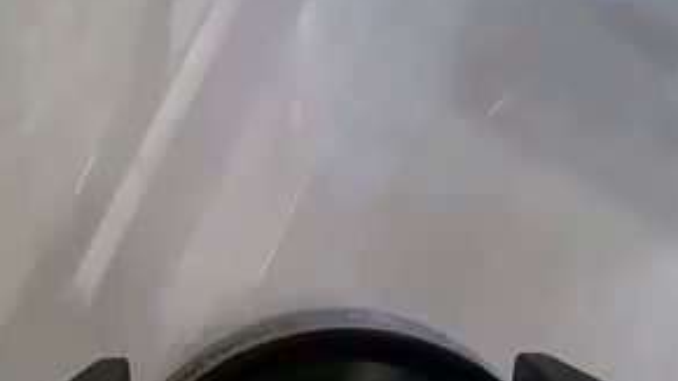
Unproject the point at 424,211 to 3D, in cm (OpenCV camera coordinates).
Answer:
(3.3, 0.9, 30.8)

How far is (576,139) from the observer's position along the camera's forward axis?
13.06 inches

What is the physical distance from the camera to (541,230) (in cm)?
31.9

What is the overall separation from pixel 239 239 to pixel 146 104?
0.208 ft

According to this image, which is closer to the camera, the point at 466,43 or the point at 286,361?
the point at 286,361

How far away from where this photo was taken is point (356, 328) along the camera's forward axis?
0.082m

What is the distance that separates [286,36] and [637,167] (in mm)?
157

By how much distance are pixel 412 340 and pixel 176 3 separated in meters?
0.248

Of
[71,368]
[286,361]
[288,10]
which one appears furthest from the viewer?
[288,10]

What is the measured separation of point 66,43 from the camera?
0.287 m

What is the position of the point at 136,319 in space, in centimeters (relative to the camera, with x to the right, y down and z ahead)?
(-7.5, 4.7, 27.1)

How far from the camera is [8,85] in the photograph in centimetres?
27.8

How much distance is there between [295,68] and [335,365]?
0.777 feet

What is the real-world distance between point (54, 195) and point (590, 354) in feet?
0.719

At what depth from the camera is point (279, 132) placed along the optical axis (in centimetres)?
30.0

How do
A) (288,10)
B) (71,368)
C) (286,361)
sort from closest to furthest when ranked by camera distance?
1. (286,361)
2. (71,368)
3. (288,10)

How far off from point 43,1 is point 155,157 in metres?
0.075

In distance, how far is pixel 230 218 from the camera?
0.288m

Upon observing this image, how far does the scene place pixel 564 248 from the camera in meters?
0.320

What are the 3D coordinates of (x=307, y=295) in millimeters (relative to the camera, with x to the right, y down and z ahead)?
(-13, 40, 289)

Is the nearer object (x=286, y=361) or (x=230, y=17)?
(x=286, y=361)

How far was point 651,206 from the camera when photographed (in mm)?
334
